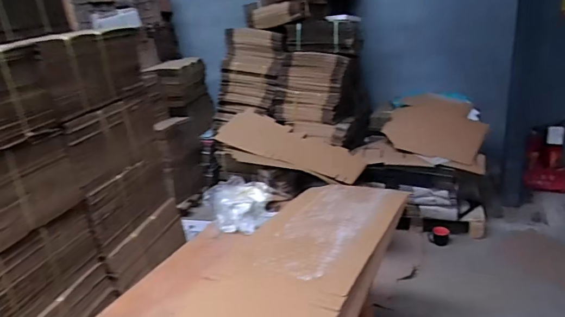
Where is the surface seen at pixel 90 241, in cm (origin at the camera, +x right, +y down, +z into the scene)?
(-73.0, 31.8, 150.4)

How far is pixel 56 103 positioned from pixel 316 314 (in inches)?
43.23

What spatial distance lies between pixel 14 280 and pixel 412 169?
2.063 meters

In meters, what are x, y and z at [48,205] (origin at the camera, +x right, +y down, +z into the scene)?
(-0.786, 0.158, 1.327)

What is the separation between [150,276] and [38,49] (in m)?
0.813

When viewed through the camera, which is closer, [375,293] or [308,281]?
[308,281]

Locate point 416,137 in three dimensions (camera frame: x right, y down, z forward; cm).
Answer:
(86.3, -13.8, 254.3)

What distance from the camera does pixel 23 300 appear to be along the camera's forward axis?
126.1cm

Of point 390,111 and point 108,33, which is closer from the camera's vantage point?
point 108,33

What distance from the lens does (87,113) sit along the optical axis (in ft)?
4.831

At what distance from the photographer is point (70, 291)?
1.434 meters

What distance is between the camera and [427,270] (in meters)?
2.228

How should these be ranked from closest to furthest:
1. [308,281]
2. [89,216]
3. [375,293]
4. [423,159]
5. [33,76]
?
[308,281], [33,76], [89,216], [375,293], [423,159]

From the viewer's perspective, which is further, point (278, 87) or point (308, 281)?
point (278, 87)

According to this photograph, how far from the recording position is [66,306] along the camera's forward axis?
142.0 centimetres

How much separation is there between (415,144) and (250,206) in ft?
4.821

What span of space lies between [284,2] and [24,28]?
4.932 feet

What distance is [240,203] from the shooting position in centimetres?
145.2

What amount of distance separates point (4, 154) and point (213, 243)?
696 millimetres

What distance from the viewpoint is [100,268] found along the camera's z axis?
1.560m

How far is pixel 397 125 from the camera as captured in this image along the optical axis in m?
2.616

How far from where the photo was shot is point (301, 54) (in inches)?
96.15

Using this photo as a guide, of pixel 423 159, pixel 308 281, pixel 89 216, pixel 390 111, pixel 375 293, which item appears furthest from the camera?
pixel 390 111
